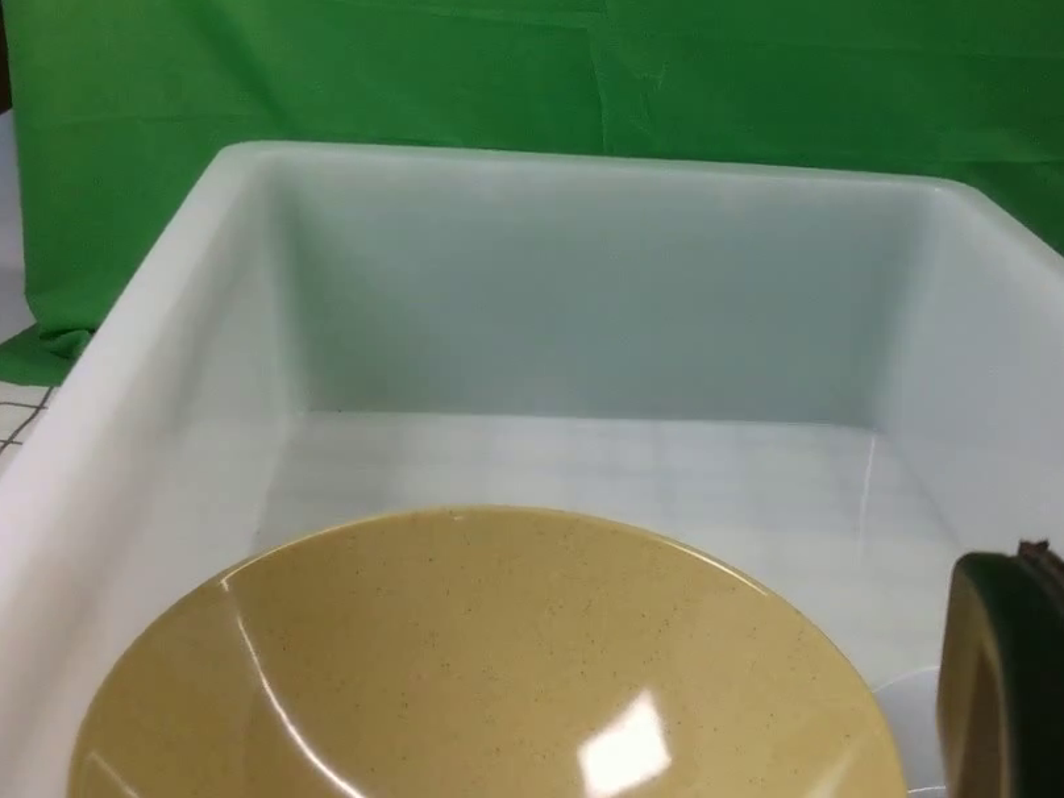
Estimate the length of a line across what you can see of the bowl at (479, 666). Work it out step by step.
True size: about 21.5 cm
Opposite edges: (125, 652), (840, 652)
Size in pixels = 840 - 125 = 715 px
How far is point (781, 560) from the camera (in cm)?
57.1
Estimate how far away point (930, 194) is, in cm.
64.8
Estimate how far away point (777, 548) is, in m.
0.580
